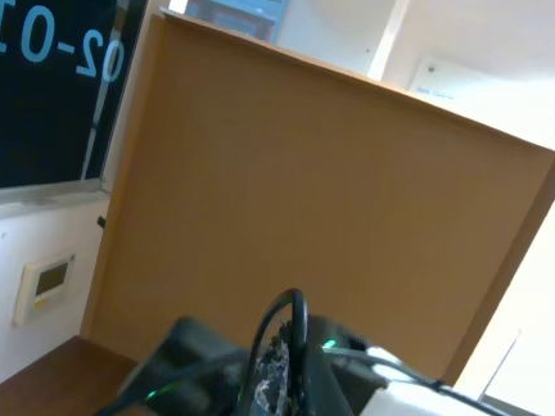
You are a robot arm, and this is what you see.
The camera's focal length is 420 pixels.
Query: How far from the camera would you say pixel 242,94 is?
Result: Somewhere near 856 mm.
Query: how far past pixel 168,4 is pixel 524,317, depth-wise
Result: Approximately 1408 mm.
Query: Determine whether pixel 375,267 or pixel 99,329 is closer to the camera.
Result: I'd say pixel 375,267.
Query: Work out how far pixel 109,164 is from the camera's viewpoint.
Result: 975 mm, roughly.
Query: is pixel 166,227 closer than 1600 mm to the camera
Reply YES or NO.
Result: YES
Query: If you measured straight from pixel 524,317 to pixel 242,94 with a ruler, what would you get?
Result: My estimate is 2262 mm.
